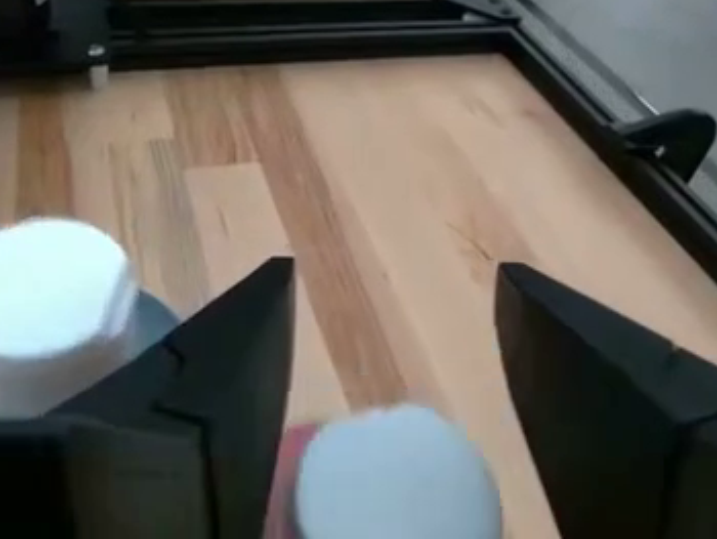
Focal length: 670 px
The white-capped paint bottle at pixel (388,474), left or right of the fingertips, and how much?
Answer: Left 0.004 metres.
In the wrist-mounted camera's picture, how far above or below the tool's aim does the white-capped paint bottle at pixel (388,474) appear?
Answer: Down 0.010 metres.
